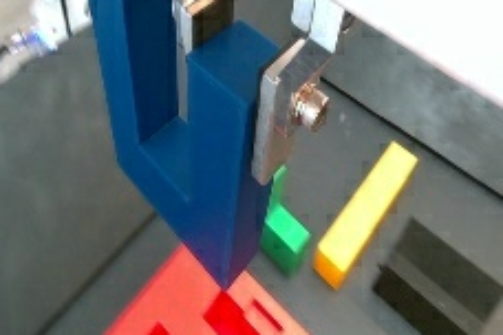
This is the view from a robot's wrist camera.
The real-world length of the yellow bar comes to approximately 20 cm.
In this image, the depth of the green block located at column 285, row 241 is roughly 43 cm.
